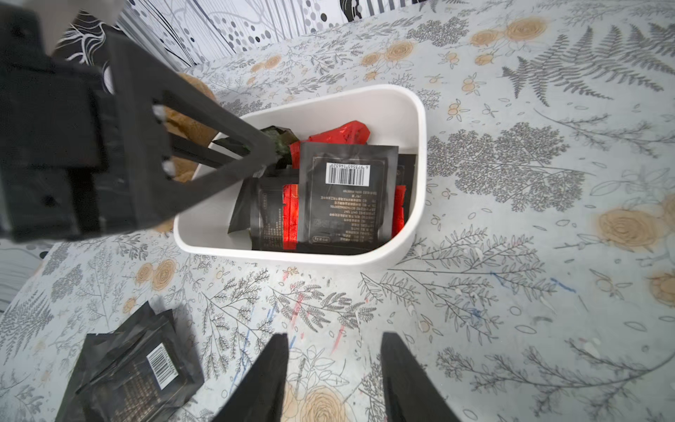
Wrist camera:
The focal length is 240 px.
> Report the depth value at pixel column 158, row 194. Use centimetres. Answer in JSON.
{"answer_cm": 9.2}
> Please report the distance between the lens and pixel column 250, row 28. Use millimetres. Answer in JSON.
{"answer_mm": 509}
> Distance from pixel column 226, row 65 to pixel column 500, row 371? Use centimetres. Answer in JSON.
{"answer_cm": 67.7}
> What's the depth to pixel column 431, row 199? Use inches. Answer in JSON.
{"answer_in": 8.7}
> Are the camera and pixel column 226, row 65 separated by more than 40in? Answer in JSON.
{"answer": false}
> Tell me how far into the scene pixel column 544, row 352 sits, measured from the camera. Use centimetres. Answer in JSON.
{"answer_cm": 15.0}
